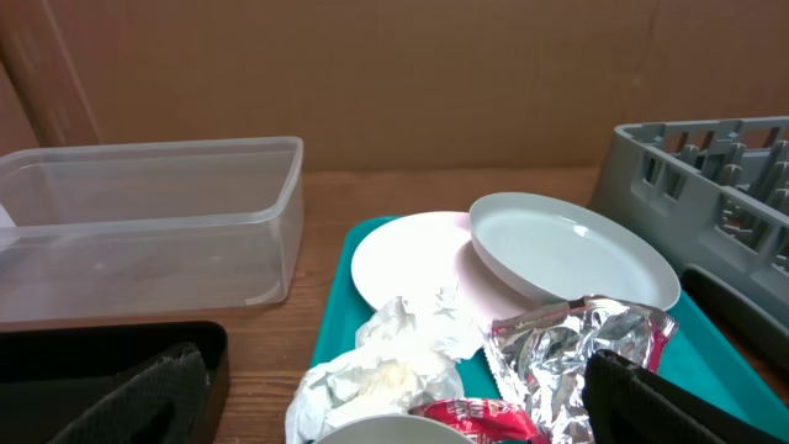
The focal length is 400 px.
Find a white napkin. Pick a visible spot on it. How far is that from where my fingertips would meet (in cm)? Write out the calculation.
Where the fingertips would meet: at (392, 364), depth ≈ 9.5 cm
White napkin: at (392, 375), depth ≈ 23.7 cm
Ahead = object depth − fingertip depth = 23.7 − 9.5 = 14.2 cm
Right of the fingertips ≈ -0.1 cm
Down from the fingertips ≈ 5.6 cm
Straight-line distance = √(ahead² + right² + down²) = √(14.2² + (-0.1)² + 5.6²) = 15.3 cm
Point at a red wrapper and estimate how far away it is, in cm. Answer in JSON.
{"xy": [488, 419], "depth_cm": 23.7}
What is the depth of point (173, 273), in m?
0.332
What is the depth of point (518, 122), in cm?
59.2
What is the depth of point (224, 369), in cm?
26.7
